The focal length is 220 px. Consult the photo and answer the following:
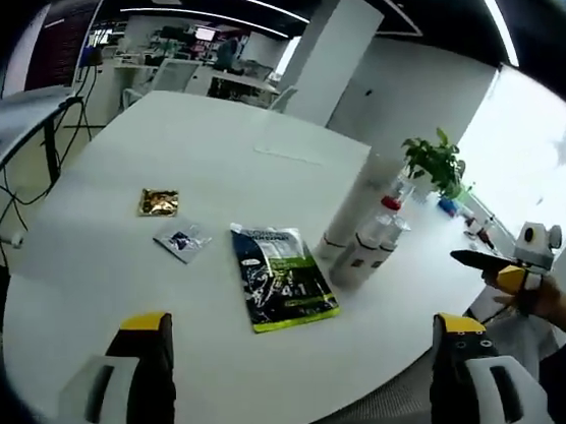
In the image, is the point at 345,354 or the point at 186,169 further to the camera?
the point at 186,169

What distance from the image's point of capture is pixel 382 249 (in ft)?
0.842

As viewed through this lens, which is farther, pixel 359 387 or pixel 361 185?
pixel 361 185

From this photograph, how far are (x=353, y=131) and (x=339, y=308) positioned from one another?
135.97 inches

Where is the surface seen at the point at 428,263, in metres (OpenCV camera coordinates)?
(0.361, 0.129, 0.439)

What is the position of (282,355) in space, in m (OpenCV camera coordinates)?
(-0.004, 0.150, 0.189)

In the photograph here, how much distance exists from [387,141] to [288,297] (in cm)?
303.1

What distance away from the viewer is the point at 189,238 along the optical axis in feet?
0.883

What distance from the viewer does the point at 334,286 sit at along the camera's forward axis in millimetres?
291

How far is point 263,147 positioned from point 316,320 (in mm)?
495

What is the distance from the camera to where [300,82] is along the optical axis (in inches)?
99.56

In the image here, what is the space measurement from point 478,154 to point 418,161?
1.661m

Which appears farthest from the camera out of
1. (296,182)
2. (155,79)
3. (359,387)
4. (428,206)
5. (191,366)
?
(155,79)

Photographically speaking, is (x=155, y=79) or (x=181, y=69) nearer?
(x=155, y=79)

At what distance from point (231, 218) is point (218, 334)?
0.183 metres

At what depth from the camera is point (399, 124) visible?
2481mm

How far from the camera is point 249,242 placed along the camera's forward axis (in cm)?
29.8

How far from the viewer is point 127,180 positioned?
304mm

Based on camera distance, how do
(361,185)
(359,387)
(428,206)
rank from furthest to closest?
(428,206), (361,185), (359,387)

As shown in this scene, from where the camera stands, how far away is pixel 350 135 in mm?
3262

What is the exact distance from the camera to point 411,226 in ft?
1.893

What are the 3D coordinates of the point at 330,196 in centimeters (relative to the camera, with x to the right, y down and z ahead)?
(11.3, -3.7, 50.8)

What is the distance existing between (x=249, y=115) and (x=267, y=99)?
2.111 meters
